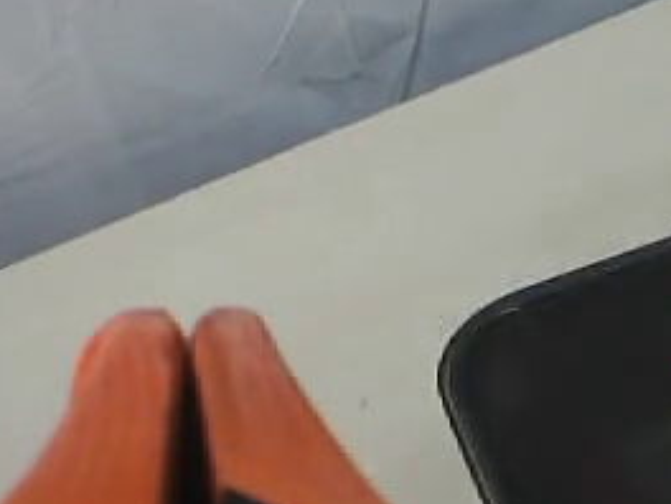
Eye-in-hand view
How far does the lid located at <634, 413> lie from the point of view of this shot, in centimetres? It's about 39.2 cm away.
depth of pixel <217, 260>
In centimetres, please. About 66.0 cm.
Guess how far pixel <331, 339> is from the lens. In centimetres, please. Looks like 57.7 cm.
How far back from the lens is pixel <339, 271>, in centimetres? That's 61.9 cm.
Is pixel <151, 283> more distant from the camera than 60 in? No
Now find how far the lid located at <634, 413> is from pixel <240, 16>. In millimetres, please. 435 mm
